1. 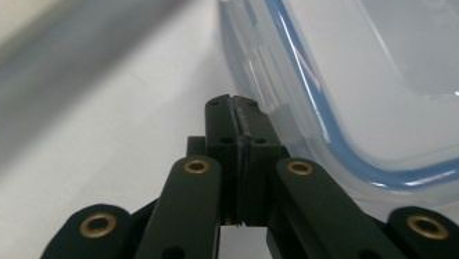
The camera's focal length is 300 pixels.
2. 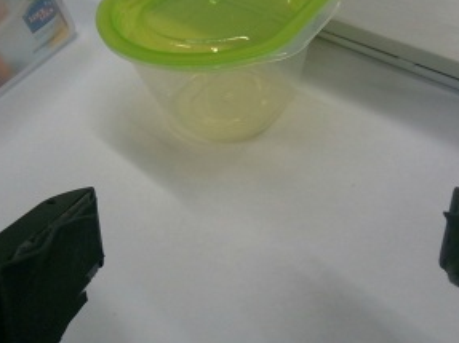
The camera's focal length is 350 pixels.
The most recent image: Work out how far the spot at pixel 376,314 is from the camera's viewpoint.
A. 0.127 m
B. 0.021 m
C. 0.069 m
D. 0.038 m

A. 0.127 m

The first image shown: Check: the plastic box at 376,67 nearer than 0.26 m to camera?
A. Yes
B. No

A. Yes

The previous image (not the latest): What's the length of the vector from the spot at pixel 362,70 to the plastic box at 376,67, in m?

0.009 m

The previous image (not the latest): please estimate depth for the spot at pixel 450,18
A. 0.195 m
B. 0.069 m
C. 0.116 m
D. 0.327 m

A. 0.195 m

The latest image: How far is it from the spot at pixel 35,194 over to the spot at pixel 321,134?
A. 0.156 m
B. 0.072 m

A. 0.156 m

